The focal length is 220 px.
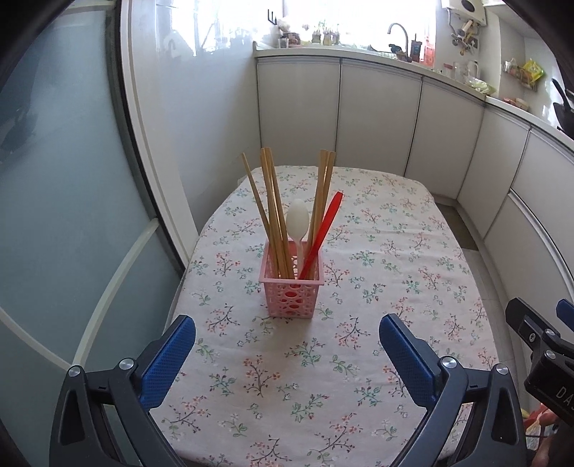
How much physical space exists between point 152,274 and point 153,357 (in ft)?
0.994

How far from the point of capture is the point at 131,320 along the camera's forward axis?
0.262 meters

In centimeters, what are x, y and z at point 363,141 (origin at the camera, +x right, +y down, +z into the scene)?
(38.3, -56.1, 97.2)

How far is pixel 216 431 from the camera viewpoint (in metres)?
0.205

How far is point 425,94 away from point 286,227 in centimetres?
105.9

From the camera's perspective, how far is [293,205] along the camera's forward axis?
288 millimetres

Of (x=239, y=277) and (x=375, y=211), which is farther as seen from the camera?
(x=375, y=211)

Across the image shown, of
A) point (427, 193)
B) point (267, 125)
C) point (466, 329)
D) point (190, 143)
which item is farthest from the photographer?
point (267, 125)

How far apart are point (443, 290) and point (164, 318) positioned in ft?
1.753

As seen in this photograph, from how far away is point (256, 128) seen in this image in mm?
988

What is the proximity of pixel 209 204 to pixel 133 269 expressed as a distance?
477mm

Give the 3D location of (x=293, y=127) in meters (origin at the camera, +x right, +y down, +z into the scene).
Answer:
(0.026, -0.632, 0.996)

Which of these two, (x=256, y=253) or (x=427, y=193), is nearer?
(x=256, y=253)

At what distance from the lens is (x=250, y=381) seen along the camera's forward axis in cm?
26.1

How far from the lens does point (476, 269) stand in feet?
2.535

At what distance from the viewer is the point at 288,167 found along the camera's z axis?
67.9 cm

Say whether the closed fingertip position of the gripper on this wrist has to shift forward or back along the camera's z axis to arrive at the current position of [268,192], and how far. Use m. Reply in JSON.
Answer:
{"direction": "forward", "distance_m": 0.139}

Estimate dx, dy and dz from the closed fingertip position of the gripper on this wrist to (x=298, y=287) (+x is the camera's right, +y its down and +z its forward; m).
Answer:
(0.012, 0.007, 0.135)

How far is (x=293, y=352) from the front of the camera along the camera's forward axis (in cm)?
29.3

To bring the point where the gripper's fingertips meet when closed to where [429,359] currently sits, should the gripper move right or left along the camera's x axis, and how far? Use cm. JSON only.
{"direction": "right", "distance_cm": 5.4}

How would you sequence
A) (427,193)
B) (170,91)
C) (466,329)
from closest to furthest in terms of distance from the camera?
(466,329) < (170,91) < (427,193)

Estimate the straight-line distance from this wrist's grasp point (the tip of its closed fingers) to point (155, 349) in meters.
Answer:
0.080

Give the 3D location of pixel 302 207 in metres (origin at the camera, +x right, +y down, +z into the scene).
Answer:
(0.019, -0.059, 0.283)

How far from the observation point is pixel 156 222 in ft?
0.999

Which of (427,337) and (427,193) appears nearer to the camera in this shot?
(427,337)

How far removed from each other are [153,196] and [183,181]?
28.9cm

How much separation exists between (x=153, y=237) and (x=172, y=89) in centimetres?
38.4
